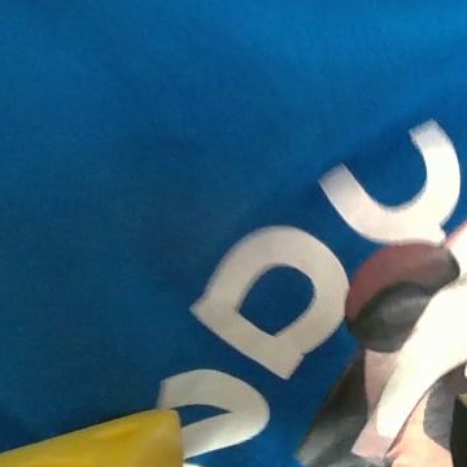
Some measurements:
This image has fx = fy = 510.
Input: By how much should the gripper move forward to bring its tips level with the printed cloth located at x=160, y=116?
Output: ~2.7 centimeters
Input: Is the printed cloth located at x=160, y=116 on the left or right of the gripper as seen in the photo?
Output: Left
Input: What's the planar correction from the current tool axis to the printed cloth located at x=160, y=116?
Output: 3.0 centimeters to the left / 5.0 centimeters up
